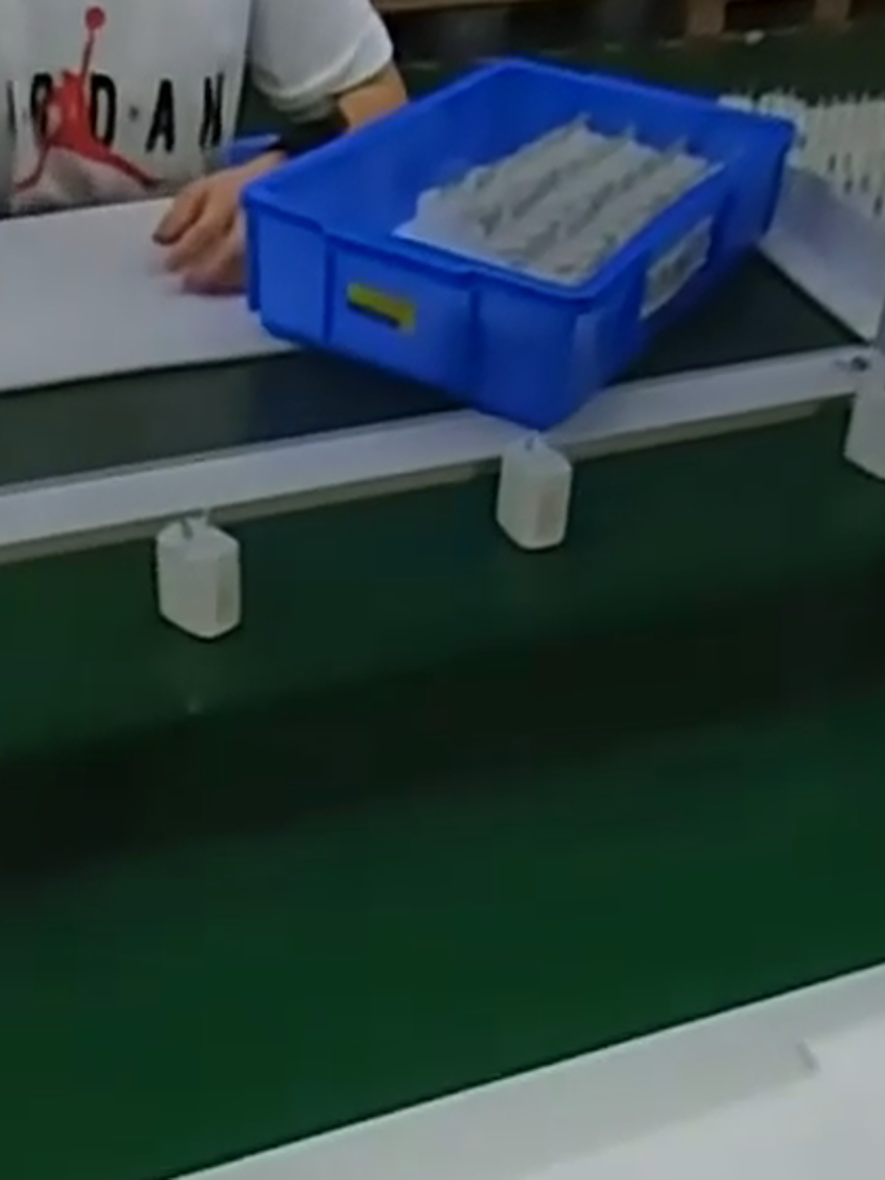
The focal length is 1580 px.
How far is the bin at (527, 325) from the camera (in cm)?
110.9
